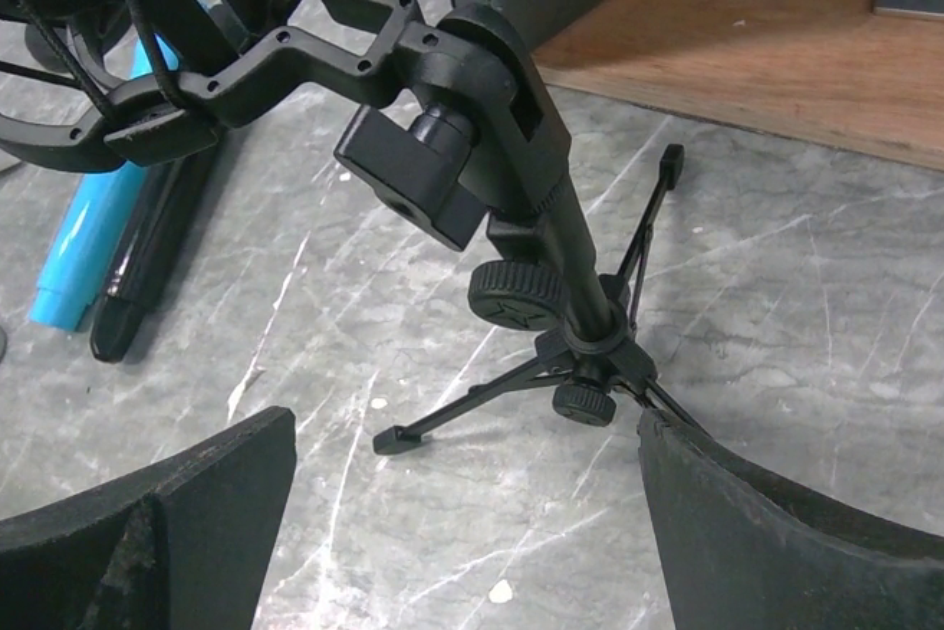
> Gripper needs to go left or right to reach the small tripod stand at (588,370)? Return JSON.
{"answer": "right"}
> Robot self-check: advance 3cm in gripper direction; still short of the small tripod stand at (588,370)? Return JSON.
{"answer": true}
